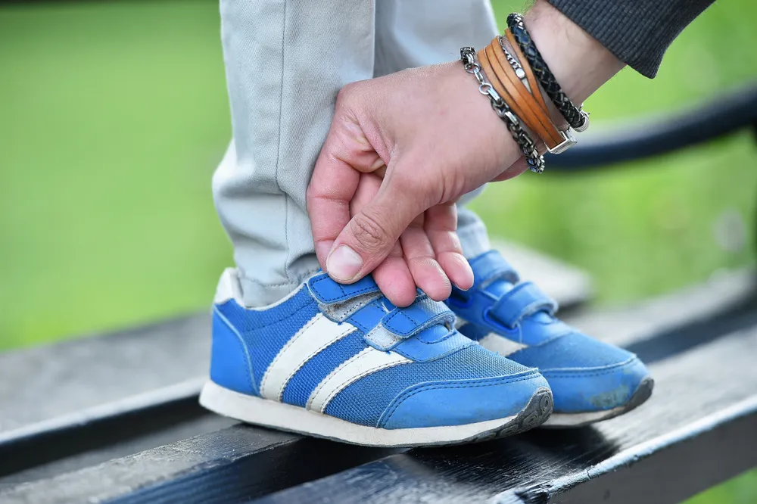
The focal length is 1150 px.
Query: Give me the depth of the shoe toe cap at (465, 402). Report lengths in inches.
Result: 22.8 inches
Query: Depth reading at the silver chain bracelet at (503, 112) in inches?
Result: 22.2 inches
Query: Estimate the camera's range to the child's shoe at (363, 368). Report lengths in inches.
Result: 23.6 inches
Query: how far away is the white rubber sole at (363, 433) from the camera in this shot
Report lengths in inches.
Result: 23.7 inches
Query: Find the depth of the point at (435, 33). Report lengths in inches.
Result: 25.5 inches
Query: Any idea how far the child's shoe at (363, 368) is from the point at (399, 283) in inches?
Result: 1.9 inches
Query: Camera distance of the point at (399, 283) in inches?
Result: 23.8 inches
Query: Determine the distance from the point at (435, 33) to the shoe toe cap at (465, 402). Report lengths in inches.
Result: 8.3 inches
